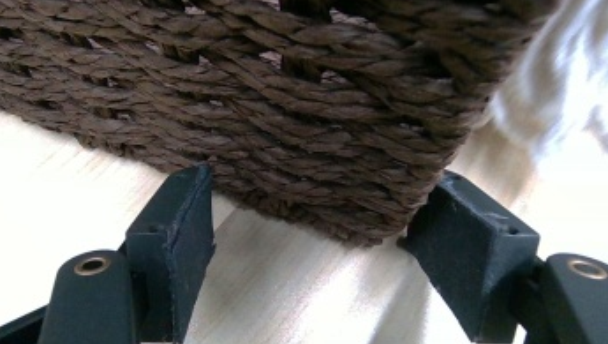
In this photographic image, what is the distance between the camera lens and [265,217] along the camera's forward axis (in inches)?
4.03

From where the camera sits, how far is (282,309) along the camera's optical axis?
9.6 cm

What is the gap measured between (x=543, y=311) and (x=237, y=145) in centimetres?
6.6

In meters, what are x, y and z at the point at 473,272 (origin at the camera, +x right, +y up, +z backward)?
(0.032, -0.019, -0.076)

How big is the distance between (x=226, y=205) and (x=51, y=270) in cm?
4.7

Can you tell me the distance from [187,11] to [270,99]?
21 mm

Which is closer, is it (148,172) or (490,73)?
(490,73)

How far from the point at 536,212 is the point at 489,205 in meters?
0.040

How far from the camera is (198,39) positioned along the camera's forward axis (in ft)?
0.210

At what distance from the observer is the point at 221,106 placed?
0.256 ft

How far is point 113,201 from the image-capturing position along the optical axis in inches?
4.14

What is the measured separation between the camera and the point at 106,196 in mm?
106

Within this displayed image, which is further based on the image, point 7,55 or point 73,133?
point 73,133

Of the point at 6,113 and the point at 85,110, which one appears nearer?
the point at 85,110

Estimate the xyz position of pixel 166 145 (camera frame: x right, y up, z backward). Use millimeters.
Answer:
(-35, 7, -95)

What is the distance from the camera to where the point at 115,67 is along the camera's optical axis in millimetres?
78

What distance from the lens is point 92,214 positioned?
103 millimetres
